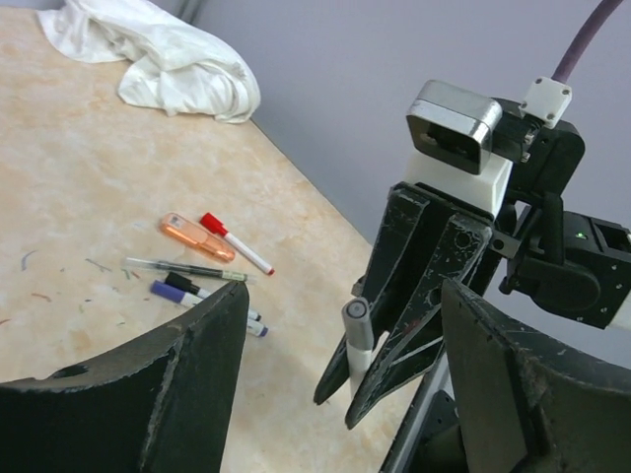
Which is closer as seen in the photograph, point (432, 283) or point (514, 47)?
point (432, 283)

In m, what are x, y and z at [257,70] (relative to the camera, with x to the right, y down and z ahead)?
(-0.102, -0.298, 0.769)

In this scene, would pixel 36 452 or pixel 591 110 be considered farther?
pixel 591 110

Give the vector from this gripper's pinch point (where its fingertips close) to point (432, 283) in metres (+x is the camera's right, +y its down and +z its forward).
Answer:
(0.052, 0.005, 0.073)

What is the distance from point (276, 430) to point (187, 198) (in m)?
0.281

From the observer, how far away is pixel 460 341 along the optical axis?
0.118 m

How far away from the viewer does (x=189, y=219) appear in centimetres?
50.0

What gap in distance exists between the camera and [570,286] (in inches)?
10.77

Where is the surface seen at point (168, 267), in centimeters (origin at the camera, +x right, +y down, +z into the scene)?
(-14.7, 3.1, 43.7)

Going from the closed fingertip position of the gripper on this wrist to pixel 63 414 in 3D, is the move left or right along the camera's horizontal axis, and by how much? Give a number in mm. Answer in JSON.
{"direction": "left", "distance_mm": 42}

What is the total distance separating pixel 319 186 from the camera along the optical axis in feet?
2.550

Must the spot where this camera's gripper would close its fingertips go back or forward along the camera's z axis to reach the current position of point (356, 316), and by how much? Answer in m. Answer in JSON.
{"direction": "forward", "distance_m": 0.065}

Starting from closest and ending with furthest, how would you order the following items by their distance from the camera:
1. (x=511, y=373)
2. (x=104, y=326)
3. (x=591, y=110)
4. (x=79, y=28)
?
(x=511, y=373) < (x=104, y=326) < (x=591, y=110) < (x=79, y=28)

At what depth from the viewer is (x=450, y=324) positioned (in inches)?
5.15

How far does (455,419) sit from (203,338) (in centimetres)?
50.8

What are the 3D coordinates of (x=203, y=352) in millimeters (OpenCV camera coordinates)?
(-27, 28, 104)

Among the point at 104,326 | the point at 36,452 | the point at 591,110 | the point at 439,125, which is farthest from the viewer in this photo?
the point at 591,110

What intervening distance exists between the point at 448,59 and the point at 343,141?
21.3 centimetres

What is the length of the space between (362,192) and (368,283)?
20.51 inches

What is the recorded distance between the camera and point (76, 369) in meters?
0.080

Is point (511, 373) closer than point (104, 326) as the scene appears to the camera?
Yes

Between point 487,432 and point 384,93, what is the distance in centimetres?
63.9

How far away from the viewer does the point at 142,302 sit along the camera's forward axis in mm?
404

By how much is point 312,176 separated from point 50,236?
463mm

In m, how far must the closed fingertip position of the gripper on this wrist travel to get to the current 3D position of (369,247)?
0.535

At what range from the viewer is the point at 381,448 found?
1.466ft

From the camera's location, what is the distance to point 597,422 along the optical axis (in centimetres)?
5.3
